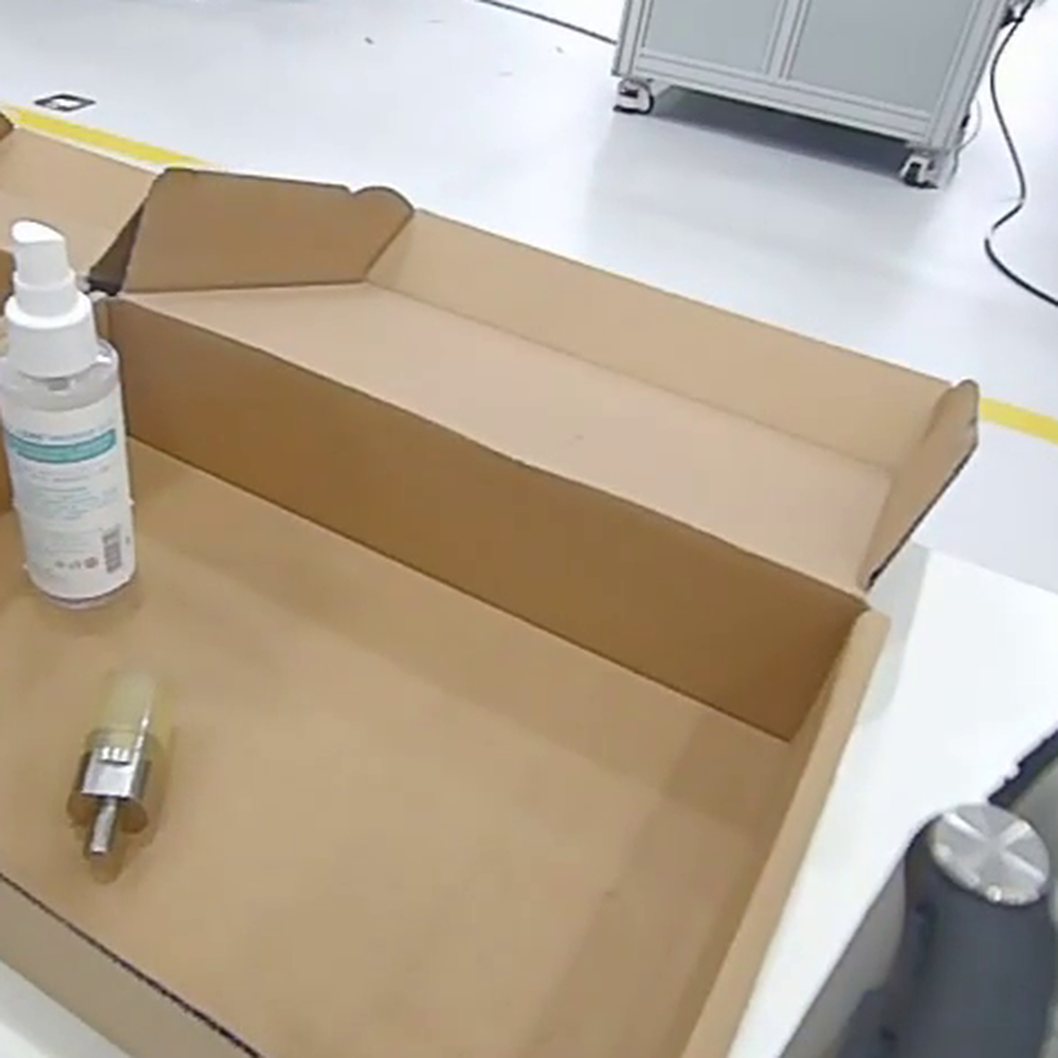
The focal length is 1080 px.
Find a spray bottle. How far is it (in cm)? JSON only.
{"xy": [66, 452], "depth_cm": 37.3}
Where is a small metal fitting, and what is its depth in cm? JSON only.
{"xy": [113, 785], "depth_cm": 32.6}
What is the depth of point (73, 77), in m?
2.935
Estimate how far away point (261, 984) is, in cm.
29.9
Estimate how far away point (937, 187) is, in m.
2.696
